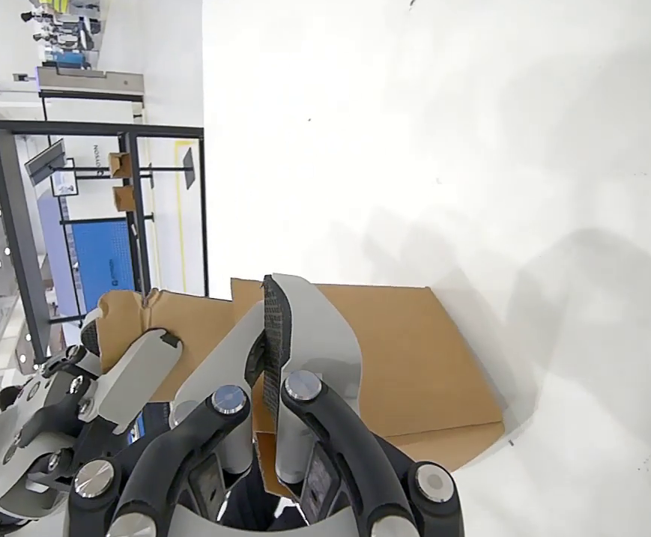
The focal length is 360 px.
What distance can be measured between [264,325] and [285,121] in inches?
10.40

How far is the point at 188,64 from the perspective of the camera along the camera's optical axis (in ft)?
8.191

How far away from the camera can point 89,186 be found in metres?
3.277

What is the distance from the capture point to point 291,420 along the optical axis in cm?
7.9

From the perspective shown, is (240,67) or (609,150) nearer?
(609,150)

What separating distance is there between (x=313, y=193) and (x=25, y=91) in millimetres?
5736

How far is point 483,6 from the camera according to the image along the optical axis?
172 millimetres

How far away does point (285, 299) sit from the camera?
0.326 ft

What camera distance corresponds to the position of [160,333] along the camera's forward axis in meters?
0.156

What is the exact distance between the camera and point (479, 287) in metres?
0.190

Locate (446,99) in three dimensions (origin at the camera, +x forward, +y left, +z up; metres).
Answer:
(0.195, -0.058, 0.084)

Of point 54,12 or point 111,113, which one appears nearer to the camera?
point 111,113

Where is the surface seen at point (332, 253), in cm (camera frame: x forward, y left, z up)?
(29.6, 0.0, 0.9)

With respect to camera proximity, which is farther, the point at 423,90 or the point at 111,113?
the point at 111,113

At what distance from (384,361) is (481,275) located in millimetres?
71

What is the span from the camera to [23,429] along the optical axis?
14.3 centimetres

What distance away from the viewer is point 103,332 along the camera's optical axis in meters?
0.151

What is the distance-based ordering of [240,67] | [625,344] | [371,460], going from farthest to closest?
[240,67] > [625,344] > [371,460]

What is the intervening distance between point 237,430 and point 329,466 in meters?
0.021

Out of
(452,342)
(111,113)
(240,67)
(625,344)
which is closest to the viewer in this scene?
(625,344)

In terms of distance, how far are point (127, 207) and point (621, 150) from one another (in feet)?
4.305

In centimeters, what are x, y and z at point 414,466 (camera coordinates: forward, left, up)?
(7.3, -1.7, -4.1)

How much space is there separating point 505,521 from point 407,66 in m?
0.250
